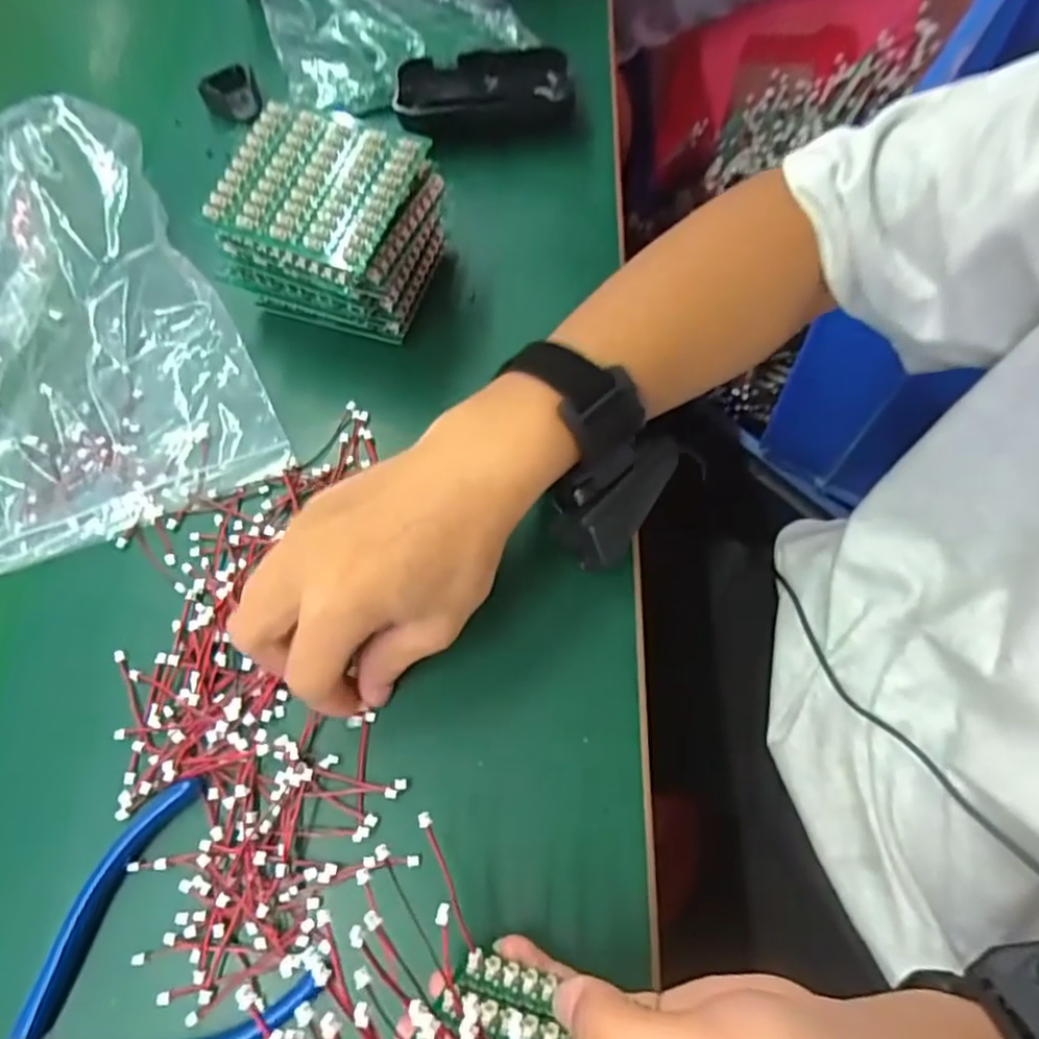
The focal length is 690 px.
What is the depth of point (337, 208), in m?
0.323
